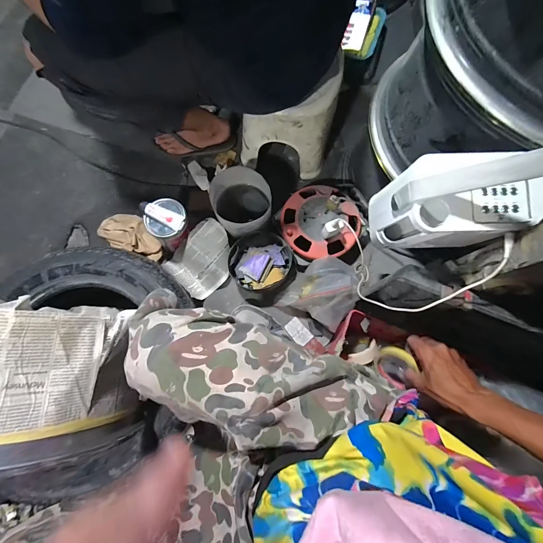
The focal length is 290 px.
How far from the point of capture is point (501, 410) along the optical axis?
0.398m

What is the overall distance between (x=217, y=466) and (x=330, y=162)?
821 millimetres

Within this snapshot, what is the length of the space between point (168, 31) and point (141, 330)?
1.558 ft

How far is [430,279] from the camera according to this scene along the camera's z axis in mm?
444

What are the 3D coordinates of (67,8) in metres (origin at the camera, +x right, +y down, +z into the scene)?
(-0.281, -0.363, 0.381)

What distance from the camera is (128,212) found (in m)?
0.864

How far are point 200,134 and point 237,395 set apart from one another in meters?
0.758

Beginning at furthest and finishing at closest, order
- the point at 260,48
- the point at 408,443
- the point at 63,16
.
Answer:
the point at 260,48, the point at 63,16, the point at 408,443

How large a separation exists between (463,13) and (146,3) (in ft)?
1.452

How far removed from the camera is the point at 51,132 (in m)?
0.914

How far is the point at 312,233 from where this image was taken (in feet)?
2.449

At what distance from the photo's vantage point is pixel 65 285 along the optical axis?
27.42 inches

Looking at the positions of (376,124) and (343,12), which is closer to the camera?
(343,12)

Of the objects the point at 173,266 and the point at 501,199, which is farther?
the point at 173,266

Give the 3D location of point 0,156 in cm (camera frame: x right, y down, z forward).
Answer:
(-89.0, -37.8, 91.0)

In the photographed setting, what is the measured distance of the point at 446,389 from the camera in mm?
451

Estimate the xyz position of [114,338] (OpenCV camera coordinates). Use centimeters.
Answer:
(-23.5, 10.0, 42.7)

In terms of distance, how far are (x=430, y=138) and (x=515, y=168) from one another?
0.821 ft

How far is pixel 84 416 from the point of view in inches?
16.08

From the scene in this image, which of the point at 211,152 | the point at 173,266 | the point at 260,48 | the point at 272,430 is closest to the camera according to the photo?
the point at 272,430

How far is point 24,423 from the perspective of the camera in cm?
35.6

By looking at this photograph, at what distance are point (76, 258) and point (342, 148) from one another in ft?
2.642

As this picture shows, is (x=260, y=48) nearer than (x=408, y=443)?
No
